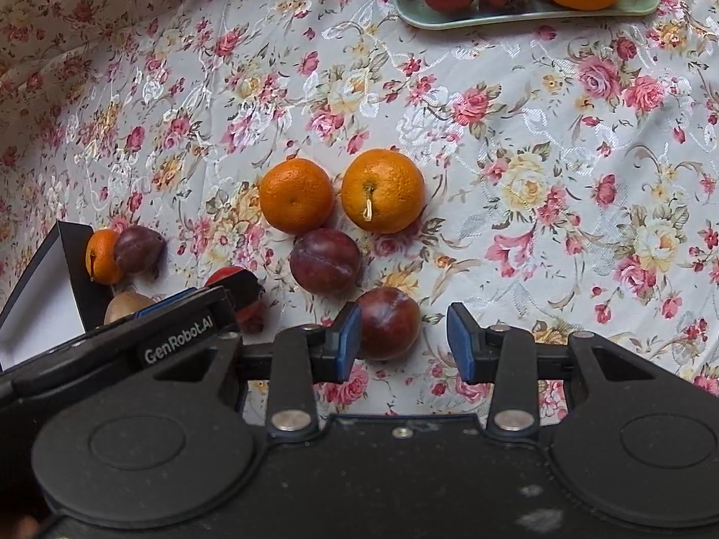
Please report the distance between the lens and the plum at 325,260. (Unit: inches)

7.0 inches.

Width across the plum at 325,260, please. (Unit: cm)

3.5 centimetres.

